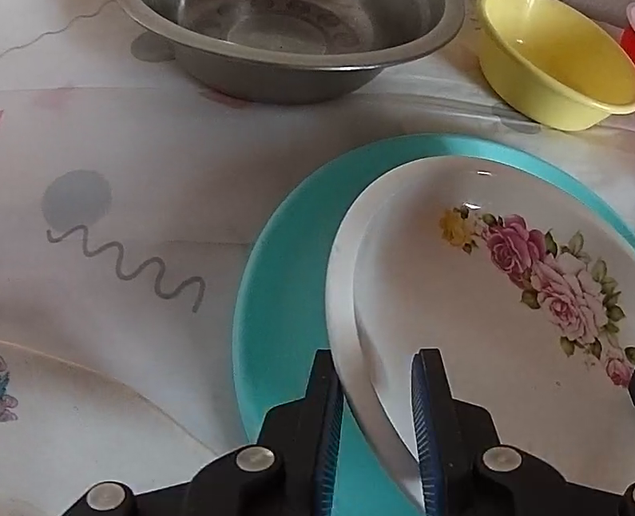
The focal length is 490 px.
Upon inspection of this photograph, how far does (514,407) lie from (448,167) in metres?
0.09

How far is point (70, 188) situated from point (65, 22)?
0.415ft

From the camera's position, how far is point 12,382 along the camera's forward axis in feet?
0.38

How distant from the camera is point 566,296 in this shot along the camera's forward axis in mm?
183

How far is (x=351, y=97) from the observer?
0.24 meters

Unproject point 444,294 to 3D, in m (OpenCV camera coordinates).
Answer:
(0.045, 0.013, 0.171)

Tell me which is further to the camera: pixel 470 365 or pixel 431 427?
pixel 470 365

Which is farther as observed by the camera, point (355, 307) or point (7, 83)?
point (7, 83)

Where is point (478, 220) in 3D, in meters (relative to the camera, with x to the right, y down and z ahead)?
(0.063, -0.015, 0.185)

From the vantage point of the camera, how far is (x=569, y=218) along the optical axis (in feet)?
0.61

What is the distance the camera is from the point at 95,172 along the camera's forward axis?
0.19 metres

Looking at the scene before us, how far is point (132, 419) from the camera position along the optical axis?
0.12m

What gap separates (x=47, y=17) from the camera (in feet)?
0.77

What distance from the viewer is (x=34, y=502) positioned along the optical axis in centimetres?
11.3

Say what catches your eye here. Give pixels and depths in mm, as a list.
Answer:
- rose plate (506, 316): 177 mm
- teal plate (283, 307): 167 mm

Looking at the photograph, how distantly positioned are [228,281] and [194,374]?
0.04 meters

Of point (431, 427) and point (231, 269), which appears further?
point (231, 269)

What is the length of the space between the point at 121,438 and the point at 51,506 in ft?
0.12
